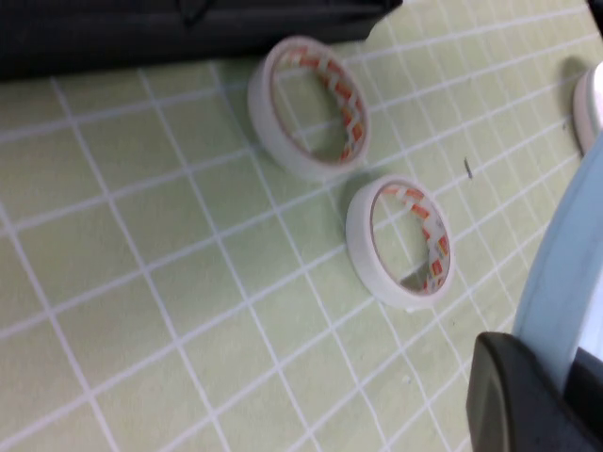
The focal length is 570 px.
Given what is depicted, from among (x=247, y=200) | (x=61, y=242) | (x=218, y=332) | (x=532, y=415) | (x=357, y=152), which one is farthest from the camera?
(x=357, y=152)

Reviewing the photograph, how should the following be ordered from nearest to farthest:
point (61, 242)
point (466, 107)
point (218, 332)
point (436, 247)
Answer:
1. point (61, 242)
2. point (218, 332)
3. point (436, 247)
4. point (466, 107)

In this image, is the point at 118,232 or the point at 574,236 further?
the point at 118,232

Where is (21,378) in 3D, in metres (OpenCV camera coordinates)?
(-0.113, 0.059, 0.234)

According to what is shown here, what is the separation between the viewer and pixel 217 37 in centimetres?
32.2

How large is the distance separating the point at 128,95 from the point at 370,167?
180mm

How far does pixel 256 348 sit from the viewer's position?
0.31 metres

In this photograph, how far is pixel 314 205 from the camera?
14.34 inches

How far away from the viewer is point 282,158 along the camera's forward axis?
350 millimetres

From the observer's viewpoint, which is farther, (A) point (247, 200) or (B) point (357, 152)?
(B) point (357, 152)

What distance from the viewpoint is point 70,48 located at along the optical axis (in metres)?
0.26

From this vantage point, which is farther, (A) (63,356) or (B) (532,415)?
(A) (63,356)

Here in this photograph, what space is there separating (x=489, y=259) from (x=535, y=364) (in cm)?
39.4

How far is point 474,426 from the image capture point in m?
0.11

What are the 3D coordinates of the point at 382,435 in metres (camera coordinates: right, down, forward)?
(0.052, 0.122, 0.347)

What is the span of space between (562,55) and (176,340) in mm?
619

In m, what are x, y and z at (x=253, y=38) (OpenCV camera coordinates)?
(-0.027, -0.119, 0.345)

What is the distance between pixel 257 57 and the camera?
1.208ft

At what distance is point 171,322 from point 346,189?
161 mm

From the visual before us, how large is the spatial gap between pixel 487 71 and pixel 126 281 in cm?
43.3

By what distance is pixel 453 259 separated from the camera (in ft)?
1.36

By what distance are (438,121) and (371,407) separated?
253mm

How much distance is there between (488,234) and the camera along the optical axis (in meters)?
0.48
